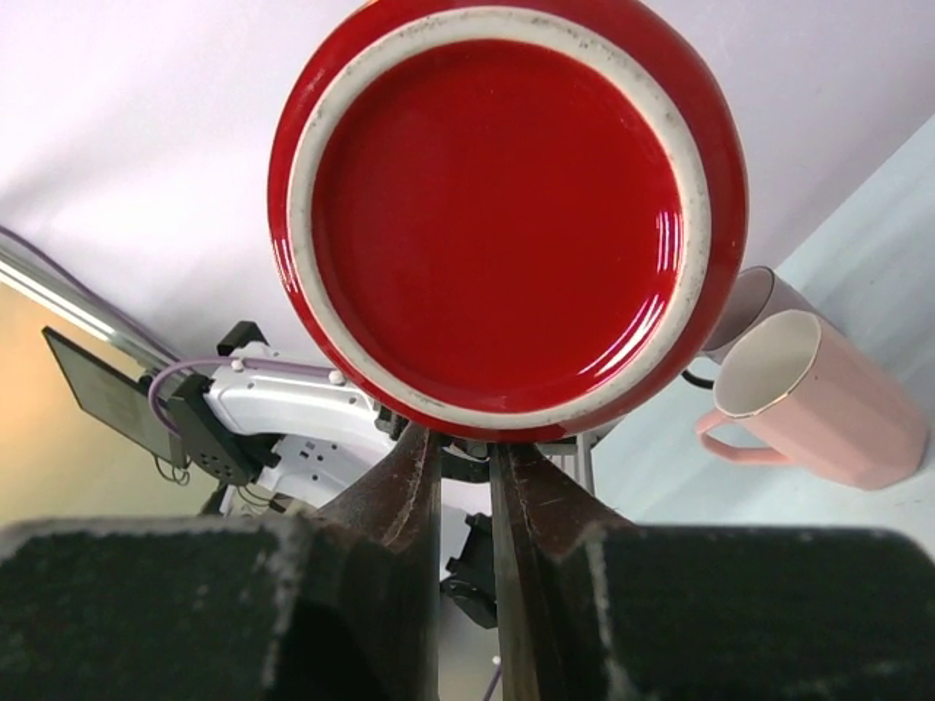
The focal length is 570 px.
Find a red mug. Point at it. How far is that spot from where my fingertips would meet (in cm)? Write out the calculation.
Where the fingertips would meet: at (469, 419), depth ≈ 14.9 cm
Red mug: at (507, 181), depth ≈ 9.9 cm
Ahead = object depth − fingertip depth = 9.9 − 14.9 = -5.0 cm
Right of the fingertips ≈ 0.7 cm
Down from the fingertips ≈ -4.7 cm
Total distance = √(ahead² + right² + down²) = √((-5.0)² + 0.7² + (-4.7)²) = 6.9 cm
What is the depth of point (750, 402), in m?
0.373
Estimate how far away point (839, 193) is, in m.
0.641
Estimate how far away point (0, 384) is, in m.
1.048
